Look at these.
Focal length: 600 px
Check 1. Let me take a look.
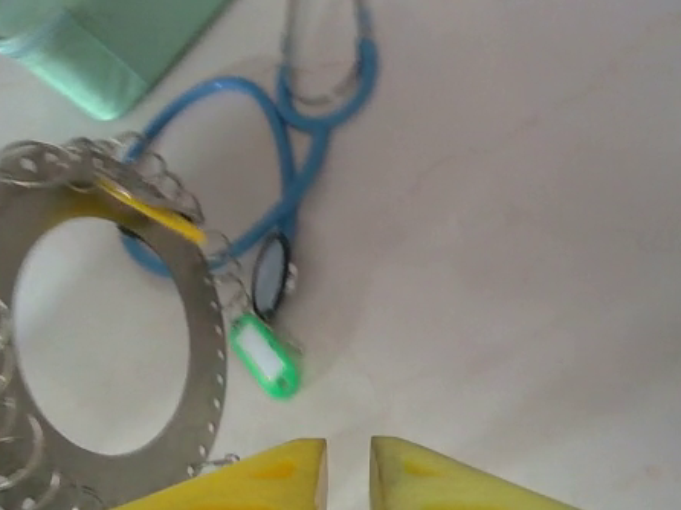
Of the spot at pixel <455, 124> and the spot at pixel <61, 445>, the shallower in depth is the spot at pixel <61, 445>.
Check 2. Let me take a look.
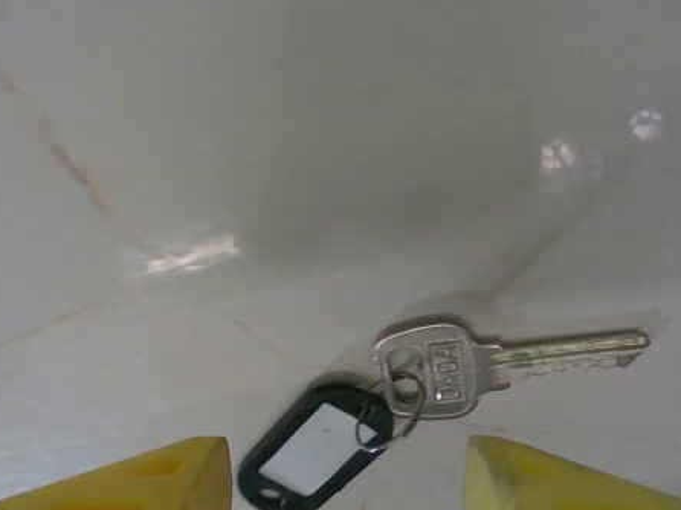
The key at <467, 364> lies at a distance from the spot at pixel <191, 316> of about 2 in.
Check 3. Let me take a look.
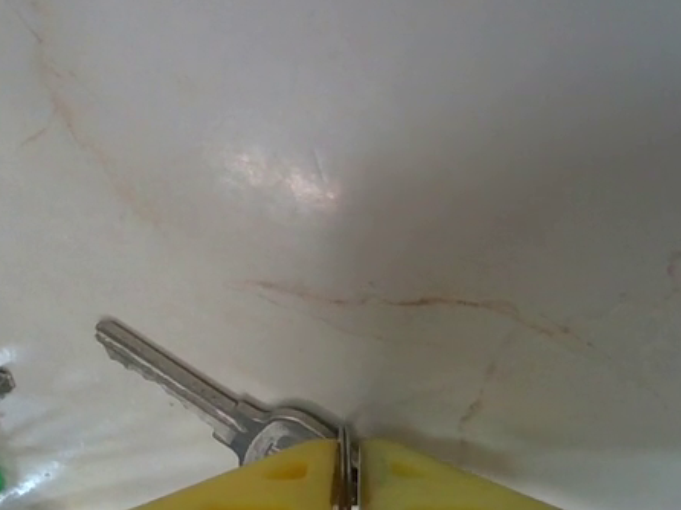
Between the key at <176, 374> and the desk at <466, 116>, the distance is 3 in.
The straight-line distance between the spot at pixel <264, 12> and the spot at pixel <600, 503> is 3 in.
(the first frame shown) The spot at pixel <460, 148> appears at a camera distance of 12 in.
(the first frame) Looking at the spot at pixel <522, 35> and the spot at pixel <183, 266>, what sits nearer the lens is the spot at pixel <183, 266>.
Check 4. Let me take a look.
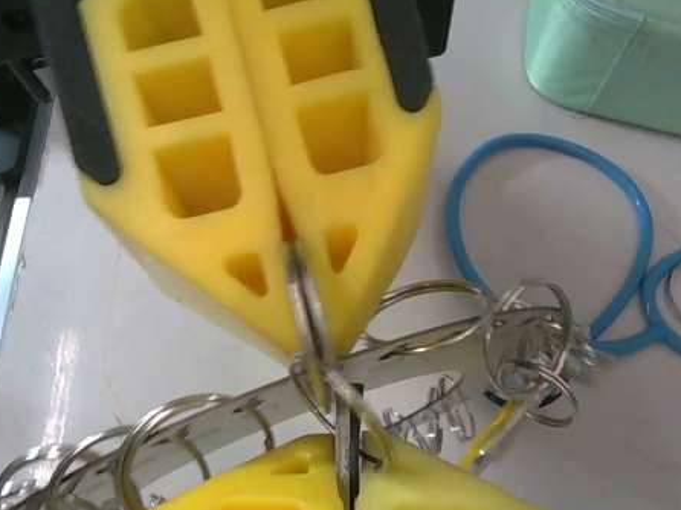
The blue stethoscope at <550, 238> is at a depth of 15 in.
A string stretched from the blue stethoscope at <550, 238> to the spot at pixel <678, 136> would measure 6 in.
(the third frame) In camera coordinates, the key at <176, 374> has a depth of 4 in.
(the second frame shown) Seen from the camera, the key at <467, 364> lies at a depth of 5 in.
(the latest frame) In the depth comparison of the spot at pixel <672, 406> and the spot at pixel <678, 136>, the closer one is the spot at pixel <672, 406>.
